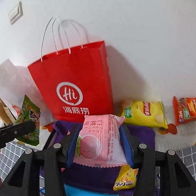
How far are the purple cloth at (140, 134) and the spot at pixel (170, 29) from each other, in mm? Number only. 348
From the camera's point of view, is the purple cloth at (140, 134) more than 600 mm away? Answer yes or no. No.
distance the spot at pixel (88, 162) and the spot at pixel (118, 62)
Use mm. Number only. 294
